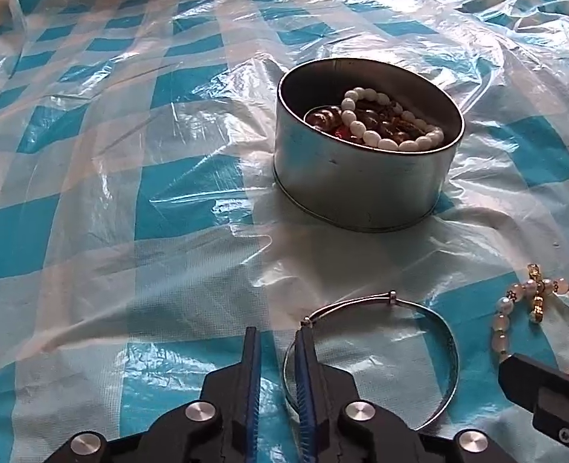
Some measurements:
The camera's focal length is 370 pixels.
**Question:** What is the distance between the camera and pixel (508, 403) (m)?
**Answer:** 0.110

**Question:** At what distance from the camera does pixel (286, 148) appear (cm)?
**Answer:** 17.5

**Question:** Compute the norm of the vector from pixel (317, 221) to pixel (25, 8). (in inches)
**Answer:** 25.0

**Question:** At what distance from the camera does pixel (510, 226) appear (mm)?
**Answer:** 173

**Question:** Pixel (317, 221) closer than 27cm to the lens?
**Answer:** Yes.

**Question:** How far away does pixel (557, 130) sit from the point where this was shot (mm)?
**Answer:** 210

